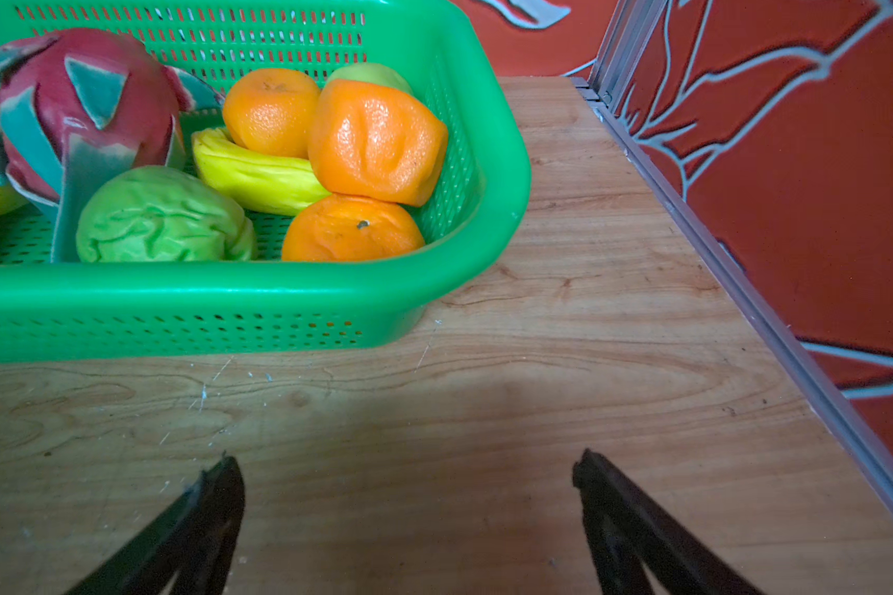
**Question:** How far do the fingertips need to slide left or right to match up with the banana near column 252, row 179? Answer in m. Answer in JSON. Use signs: + is left.
**Answer:** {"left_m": 0.104}

**Question:** Forward gap along the gripper's axis between gripper tips and the banana near column 252, row 179? Answer in m. Answer in JSON.
**Answer:** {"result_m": 0.160}

**Question:** Based on the wrist camera, what up or down move of the end effector aligns it with the banana near column 252, row 179? Answer in m. Answer in JSON. Use signs: + is down.
**Answer:** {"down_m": -0.040}

